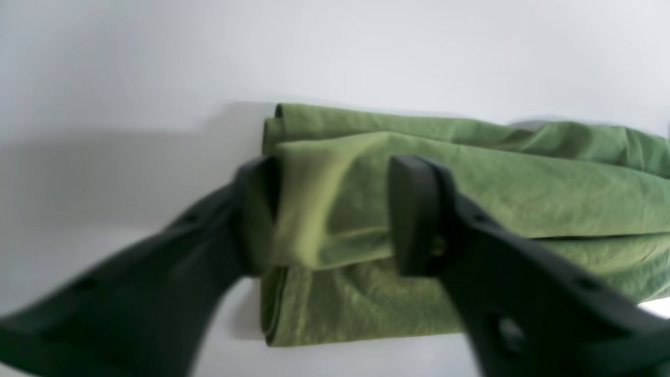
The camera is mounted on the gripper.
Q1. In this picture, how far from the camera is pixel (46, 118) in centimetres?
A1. 13.4 cm

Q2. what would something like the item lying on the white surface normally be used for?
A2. it looks like a piece of fabric, which is usually used for wiping, covering or wearing.

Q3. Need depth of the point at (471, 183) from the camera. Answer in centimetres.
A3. 16.1 cm

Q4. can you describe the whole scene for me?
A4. a green piece of fabric lies loosely folded on a plain white surface. two dark, blurry gripper fingers reach in from the bottom of the view, over part of the fabric. nothing else stands out around it.

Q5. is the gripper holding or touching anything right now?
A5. its fingers are over the green fabric and a raised fold sits between them, but it's hard to tell if they're actually gripping it.

